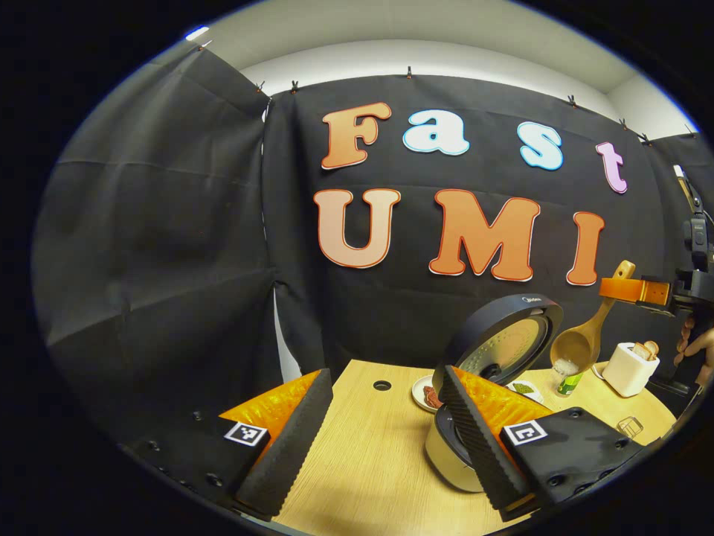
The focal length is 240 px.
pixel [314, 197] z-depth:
0.86 m
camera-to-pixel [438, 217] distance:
0.71 m
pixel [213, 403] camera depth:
0.58 m
